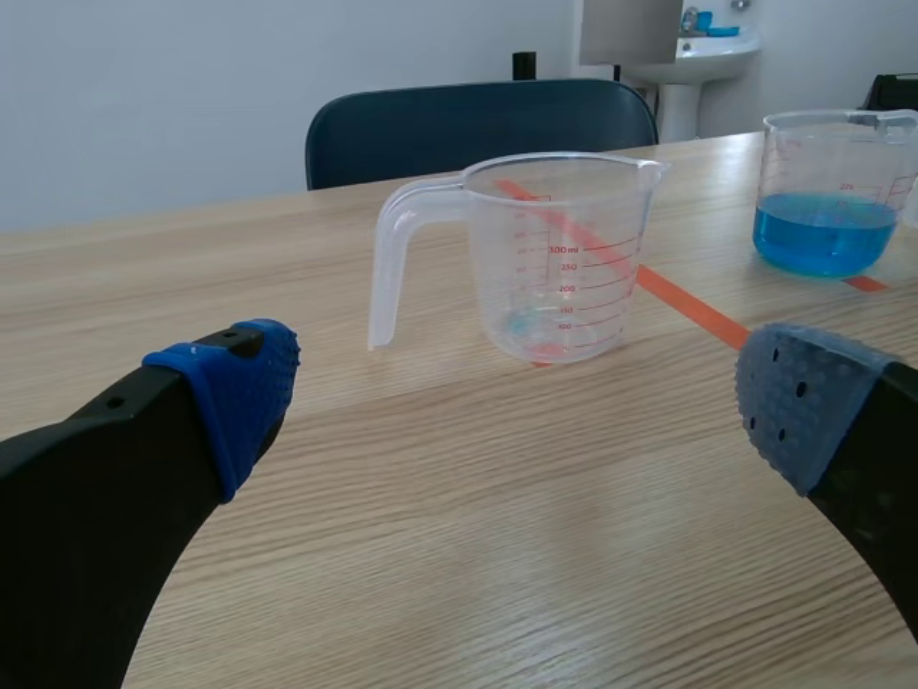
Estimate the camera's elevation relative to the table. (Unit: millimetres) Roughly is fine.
152 mm
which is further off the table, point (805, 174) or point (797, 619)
point (805, 174)
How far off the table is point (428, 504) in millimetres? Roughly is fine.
0 mm
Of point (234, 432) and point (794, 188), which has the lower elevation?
point (794, 188)
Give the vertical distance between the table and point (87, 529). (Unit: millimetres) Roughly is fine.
103 mm
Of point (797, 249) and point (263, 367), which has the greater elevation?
point (263, 367)
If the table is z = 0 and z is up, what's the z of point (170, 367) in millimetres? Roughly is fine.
109 mm
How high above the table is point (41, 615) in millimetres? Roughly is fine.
100 mm
